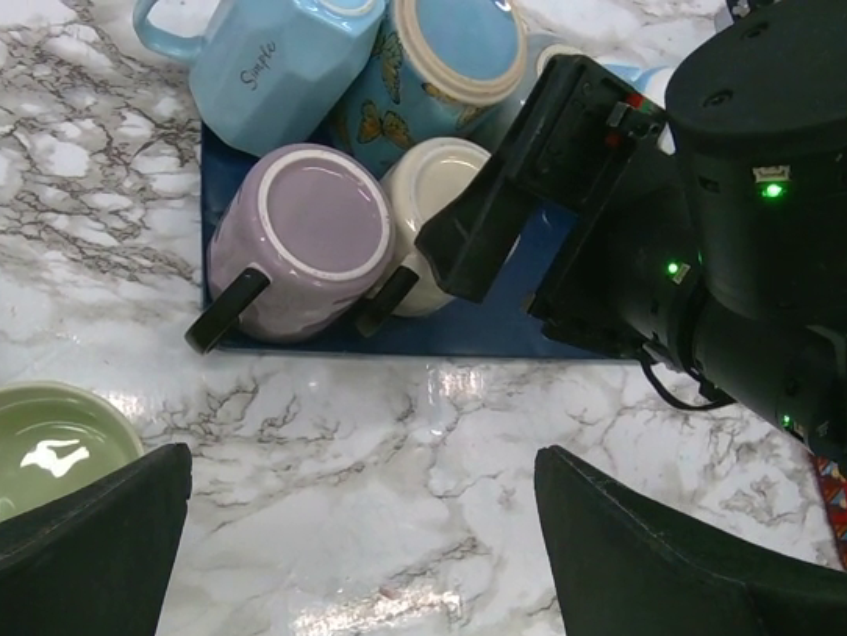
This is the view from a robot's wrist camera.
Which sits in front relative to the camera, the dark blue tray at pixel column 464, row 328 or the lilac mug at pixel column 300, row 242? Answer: The lilac mug is nearer.
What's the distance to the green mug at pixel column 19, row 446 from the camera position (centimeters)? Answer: Maybe 27.8 cm.
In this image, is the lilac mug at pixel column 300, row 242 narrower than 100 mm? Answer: Yes
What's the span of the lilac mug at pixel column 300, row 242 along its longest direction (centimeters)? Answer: My estimate is 11.5 cm.
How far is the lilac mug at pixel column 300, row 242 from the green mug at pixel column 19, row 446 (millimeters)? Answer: They're about 160 mm apart.
